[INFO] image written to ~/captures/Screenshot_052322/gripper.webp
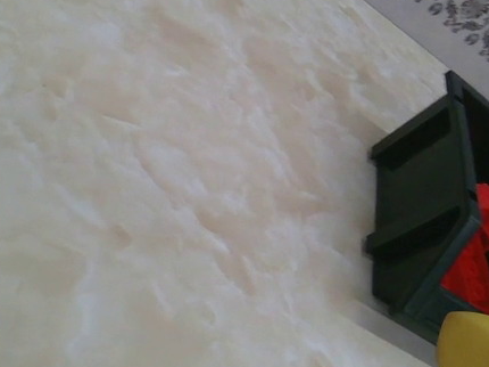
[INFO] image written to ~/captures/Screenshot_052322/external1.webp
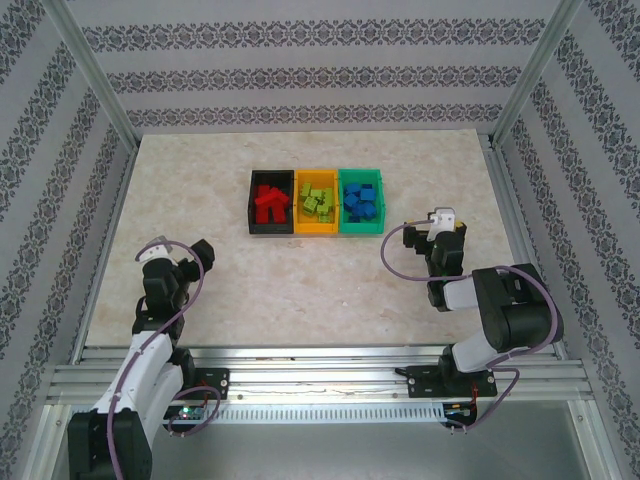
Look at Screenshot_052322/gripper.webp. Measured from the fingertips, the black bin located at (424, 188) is 23 centimetres away.
